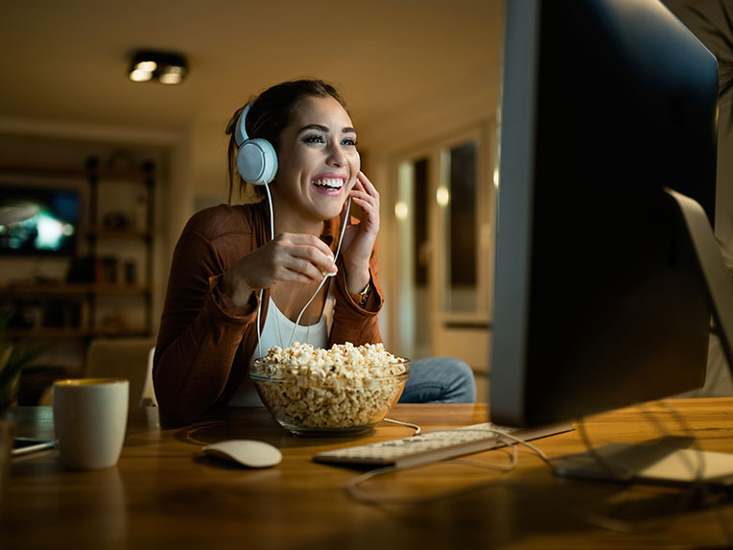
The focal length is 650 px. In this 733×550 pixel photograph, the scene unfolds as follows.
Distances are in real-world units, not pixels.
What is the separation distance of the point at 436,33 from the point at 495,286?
12.1ft

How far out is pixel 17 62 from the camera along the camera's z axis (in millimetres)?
4437

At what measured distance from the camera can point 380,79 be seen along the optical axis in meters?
4.75

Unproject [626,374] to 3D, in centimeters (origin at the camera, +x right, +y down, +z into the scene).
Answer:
(24, 9, 61)

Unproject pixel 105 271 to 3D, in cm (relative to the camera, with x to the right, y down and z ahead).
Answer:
(-248, -4, 620)

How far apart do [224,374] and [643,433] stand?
61 cm

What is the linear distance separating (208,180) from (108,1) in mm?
5925

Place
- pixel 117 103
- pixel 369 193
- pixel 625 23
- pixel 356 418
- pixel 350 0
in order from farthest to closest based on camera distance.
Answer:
pixel 117 103
pixel 350 0
pixel 369 193
pixel 356 418
pixel 625 23

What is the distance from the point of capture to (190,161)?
5.96 m

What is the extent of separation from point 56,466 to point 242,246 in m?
0.65

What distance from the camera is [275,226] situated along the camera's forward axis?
1407 mm

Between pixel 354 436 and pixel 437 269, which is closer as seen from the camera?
pixel 354 436

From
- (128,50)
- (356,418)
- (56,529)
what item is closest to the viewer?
(56,529)

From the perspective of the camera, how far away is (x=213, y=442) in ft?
2.67

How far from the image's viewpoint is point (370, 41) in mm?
4031

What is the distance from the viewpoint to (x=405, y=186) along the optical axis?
6102 millimetres

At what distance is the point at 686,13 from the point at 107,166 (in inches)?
202

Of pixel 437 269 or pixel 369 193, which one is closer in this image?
pixel 369 193

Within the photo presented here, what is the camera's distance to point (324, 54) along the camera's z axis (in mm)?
4242

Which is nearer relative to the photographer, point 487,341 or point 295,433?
point 295,433

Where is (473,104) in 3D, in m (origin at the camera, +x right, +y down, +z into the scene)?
(0.78, -1.25, 4.80)

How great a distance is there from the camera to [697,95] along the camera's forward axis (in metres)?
0.73

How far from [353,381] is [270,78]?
423 centimetres
